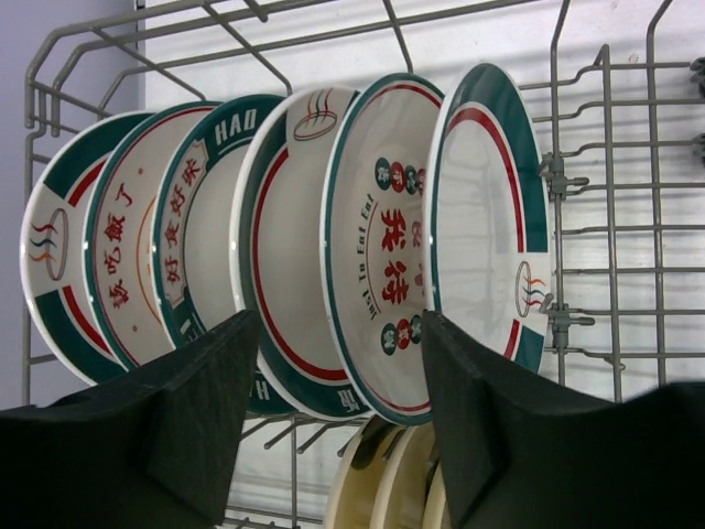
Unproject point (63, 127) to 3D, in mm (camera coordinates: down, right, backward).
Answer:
(-108, -222, -323)

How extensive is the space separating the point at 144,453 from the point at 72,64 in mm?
360

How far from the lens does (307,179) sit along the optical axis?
24.7cm

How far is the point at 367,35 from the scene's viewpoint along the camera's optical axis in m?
0.390

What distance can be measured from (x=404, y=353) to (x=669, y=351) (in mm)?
219

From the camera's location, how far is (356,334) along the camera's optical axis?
207mm

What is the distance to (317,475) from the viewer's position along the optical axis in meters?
0.406

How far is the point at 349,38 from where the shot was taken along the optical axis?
1.295 ft

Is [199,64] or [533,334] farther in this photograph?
[199,64]

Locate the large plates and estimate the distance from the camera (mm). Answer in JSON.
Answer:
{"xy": [386, 243], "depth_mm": 243}

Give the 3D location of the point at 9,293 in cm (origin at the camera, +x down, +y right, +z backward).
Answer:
(2.1, -30.6, -37.5)

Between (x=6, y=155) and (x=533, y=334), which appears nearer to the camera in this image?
(x=533, y=334)

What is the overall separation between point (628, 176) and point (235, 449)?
13.39 inches

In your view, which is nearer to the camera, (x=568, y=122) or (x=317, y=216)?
(x=317, y=216)

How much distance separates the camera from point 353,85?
1.292ft

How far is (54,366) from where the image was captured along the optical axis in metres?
0.394

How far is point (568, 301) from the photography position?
33.6 centimetres

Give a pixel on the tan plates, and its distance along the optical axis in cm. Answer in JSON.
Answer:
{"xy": [386, 485], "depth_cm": 23.5}

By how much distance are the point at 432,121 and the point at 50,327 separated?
0.248 m
